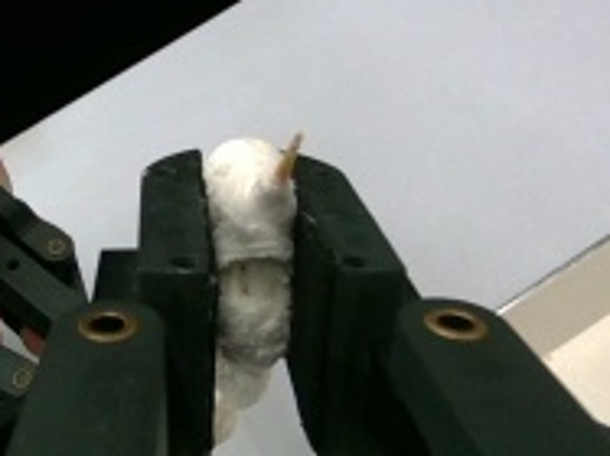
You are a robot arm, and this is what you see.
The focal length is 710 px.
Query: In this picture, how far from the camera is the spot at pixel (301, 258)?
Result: 9.1 cm
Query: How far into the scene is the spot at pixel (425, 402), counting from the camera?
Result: 6.7 cm
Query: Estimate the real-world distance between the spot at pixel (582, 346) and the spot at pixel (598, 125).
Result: 9.5 cm
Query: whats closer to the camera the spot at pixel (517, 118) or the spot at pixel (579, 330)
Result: The spot at pixel (579, 330)
